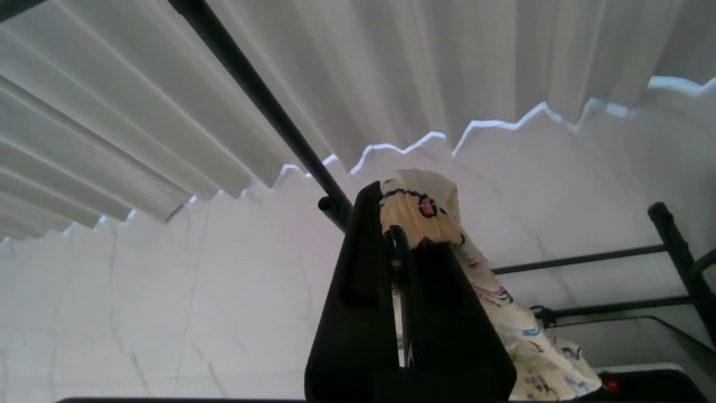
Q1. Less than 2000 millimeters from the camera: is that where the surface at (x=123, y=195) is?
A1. yes

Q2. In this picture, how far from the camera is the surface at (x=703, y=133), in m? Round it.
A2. That's 1.09 meters.

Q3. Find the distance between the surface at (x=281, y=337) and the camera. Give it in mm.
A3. 1256 millimeters or so.

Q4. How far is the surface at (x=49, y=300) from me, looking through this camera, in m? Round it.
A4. Roughly 1.72 meters from the viewpoint.

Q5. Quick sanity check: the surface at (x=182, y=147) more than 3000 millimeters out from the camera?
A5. no

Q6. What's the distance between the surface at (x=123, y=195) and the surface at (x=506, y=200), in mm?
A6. 1537 millimeters or so.

